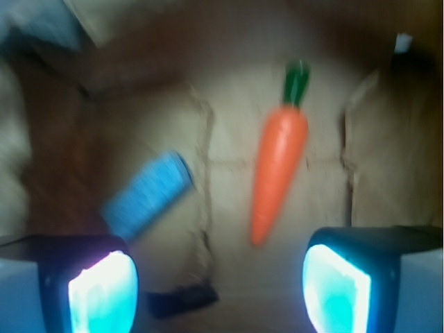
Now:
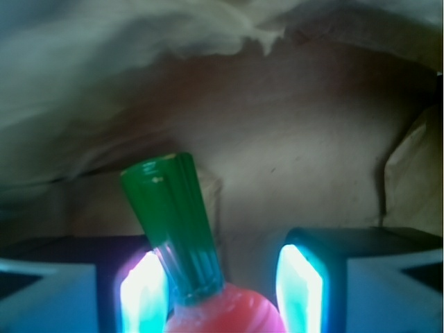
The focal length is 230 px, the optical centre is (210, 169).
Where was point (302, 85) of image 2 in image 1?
[287, 40]
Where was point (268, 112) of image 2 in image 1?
[259, 59]
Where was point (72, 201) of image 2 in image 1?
[78, 120]
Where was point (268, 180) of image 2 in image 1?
[253, 115]
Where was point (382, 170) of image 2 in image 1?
[344, 115]
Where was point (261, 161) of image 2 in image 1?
[249, 100]
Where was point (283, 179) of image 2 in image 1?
[265, 115]
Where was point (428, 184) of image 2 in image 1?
[381, 130]
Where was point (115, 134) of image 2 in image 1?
[131, 58]
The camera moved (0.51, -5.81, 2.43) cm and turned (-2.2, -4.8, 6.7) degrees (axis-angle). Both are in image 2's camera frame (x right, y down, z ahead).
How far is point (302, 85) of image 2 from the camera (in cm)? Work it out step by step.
Match in image 1: (287, 40)
Lens distortion: too large to triangulate
Depth by eye ≈ 12.7 cm
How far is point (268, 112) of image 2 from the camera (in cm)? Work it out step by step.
Match in image 1: (259, 59)
Lens distortion: small
Corrected for the turn = (259, 59) rotated by (2.2, 4.8, -6.7) degrees = (266, 39)
Shift in y = 39 − 112 = -73 px
Pixels from centre = 39 − 169 = -130 px
Depth = (focal length × move down − pixels from centre × move ahead) / shift = (230 × (-5.81) − (-130) × 2.43) / (-73) = (-1336.3 − (-315.9)) / (-73) = -1020.4 / (-73) = 14.0 cm
